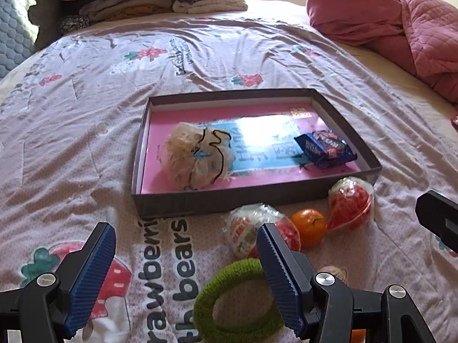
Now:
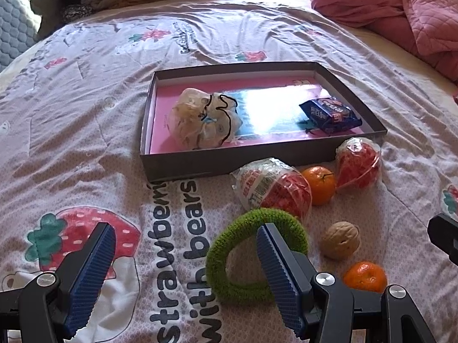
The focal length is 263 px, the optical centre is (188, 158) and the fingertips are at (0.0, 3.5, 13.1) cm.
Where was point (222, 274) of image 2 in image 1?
[209, 320]
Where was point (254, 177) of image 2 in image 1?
[243, 225]
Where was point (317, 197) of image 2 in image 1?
[307, 240]
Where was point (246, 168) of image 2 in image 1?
[236, 215]
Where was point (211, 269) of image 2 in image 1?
[198, 316]
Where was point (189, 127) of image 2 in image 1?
[181, 163]
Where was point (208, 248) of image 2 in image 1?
[197, 291]
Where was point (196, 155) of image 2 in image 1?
[187, 196]
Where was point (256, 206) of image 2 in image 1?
[244, 255]
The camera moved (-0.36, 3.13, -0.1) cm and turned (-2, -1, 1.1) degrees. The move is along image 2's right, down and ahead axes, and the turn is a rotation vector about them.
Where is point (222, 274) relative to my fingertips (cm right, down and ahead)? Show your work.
Match in image 1: (209, 320)
Lens distortion: too large to triangulate
Depth: about 17.3 cm
Right of the camera: about 2.4 cm
Down from the camera: about 8.2 cm
Offset = (right, down, depth) - fingertips = (2.4, 8.2, 17.3) - (0.0, 3.5, 13.1) = (2.4, 4.7, 4.2) cm
Would closing now pinch that exact spot? no
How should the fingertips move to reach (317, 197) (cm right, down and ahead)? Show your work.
Match in image 1: (307, 240)
Lens distortion: too large to triangulate
Depth: about 22.1 cm
Right of the camera: about 12.0 cm
Down from the camera: about 3.5 cm
Offset = (right, down, depth) - fingertips = (12.0, 3.5, 22.1) - (0.0, 3.5, 13.1) = (12.0, 0.0, 9.0) cm
Would closing now pinch that exact spot? no
